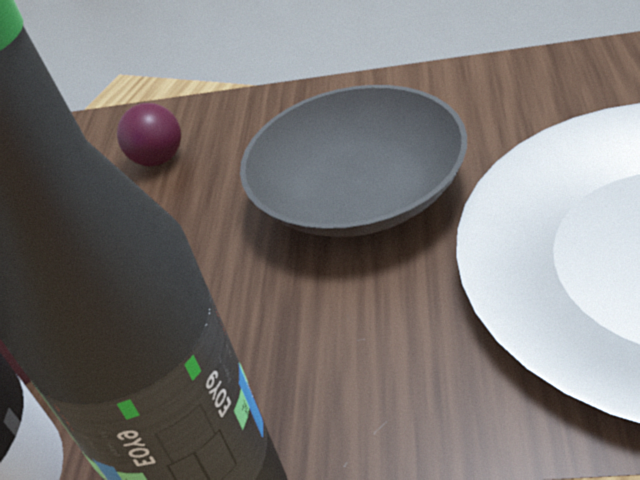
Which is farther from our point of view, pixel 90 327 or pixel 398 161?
pixel 398 161

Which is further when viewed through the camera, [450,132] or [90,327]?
[450,132]

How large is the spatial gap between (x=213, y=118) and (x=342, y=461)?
28.4cm

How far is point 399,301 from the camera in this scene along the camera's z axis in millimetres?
385

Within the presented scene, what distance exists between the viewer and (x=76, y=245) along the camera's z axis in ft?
0.654

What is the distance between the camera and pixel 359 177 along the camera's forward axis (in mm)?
453

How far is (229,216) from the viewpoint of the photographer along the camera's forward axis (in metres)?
0.457

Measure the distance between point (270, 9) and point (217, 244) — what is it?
2072 mm

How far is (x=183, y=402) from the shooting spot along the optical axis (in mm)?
237

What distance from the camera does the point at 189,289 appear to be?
0.227 metres

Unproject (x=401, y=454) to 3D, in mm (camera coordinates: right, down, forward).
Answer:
(33, 88, 324)

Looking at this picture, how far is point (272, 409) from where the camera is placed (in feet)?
1.157

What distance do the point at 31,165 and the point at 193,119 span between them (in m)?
0.358

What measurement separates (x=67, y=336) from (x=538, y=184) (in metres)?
0.276

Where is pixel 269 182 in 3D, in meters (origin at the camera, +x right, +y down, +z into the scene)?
(-0.029, -0.033, 0.447)

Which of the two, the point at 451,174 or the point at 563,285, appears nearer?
the point at 563,285

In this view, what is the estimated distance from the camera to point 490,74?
0.510 m
